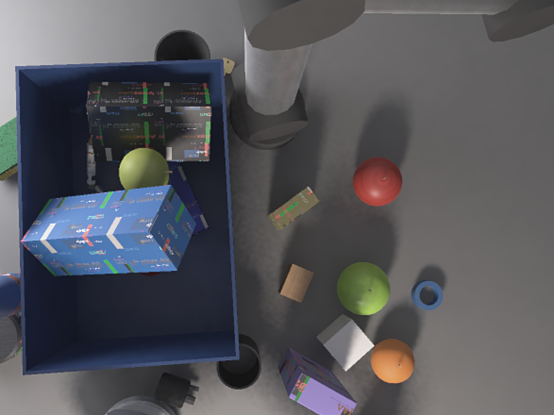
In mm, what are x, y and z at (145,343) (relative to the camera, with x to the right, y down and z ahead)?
(-194, 202, 795)

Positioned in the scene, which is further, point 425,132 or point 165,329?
point 425,132

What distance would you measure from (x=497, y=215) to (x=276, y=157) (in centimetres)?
39.4

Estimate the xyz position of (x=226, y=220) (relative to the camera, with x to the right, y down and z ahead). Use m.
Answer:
(-0.084, 0.021, 0.892)

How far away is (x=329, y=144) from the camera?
3.015 feet

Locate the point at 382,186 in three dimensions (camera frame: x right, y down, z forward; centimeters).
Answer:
(16.5, -3.3, 84.7)

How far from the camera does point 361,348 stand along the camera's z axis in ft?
2.703

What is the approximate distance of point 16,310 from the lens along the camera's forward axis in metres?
0.755

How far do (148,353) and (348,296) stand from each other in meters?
0.311

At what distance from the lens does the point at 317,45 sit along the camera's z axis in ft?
3.053

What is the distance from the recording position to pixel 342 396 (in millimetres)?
707

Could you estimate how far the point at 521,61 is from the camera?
3.141 ft

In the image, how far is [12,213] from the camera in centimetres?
86.9

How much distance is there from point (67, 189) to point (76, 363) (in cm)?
29.3

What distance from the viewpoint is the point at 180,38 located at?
0.830 meters

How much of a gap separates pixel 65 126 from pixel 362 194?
48.5 centimetres

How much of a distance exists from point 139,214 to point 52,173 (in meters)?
0.246

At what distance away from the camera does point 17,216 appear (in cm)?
86.9

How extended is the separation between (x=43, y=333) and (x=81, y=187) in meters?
0.262
